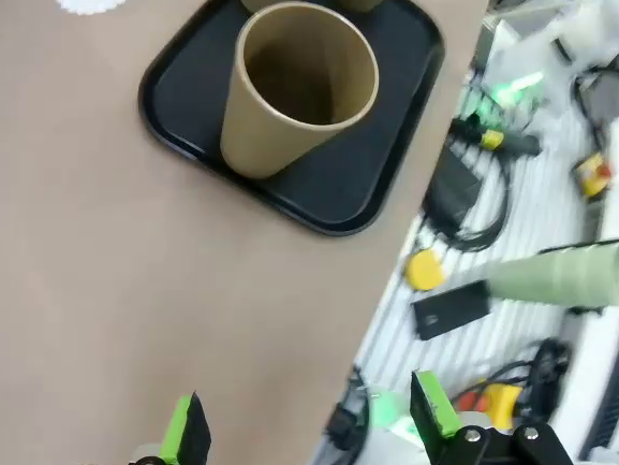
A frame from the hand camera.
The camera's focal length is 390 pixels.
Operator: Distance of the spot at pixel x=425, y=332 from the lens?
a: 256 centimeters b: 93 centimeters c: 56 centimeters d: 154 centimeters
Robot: c
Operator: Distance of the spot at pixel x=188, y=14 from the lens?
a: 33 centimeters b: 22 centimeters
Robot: a
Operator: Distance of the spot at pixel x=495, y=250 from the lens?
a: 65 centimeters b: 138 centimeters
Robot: a
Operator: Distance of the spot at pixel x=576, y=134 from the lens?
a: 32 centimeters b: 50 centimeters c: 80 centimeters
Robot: c
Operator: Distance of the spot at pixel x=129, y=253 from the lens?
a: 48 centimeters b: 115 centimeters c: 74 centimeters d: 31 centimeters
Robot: d
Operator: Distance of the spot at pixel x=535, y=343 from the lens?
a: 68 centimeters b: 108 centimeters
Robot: a
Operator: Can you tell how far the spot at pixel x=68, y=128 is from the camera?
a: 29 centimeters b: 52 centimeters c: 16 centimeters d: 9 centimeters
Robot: a
